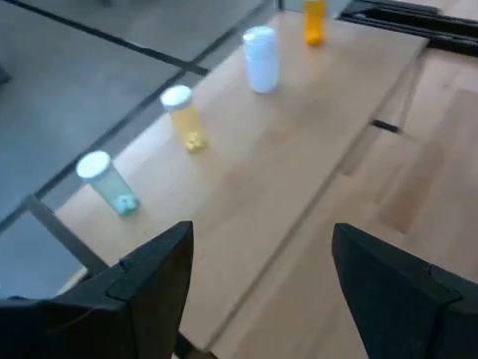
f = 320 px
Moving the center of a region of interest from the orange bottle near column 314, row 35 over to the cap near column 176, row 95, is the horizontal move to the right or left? left
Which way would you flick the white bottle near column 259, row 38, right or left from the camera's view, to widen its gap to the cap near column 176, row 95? right
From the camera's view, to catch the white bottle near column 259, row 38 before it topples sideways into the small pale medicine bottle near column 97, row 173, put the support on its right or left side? left
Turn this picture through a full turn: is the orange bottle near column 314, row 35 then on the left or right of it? right
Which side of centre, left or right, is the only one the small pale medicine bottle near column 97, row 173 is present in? left
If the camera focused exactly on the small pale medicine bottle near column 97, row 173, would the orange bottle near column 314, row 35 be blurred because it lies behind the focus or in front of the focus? behind the focus
